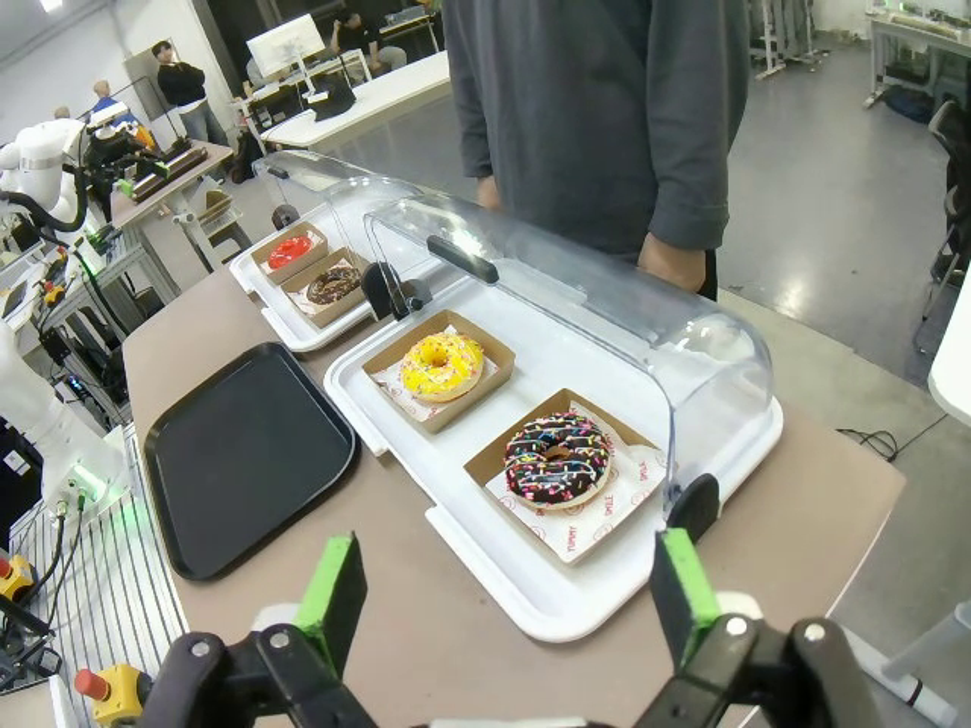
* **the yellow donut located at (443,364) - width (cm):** 9
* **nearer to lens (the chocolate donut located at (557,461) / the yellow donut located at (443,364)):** chocolate donut
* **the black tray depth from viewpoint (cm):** 64
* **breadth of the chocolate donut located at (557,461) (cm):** 9
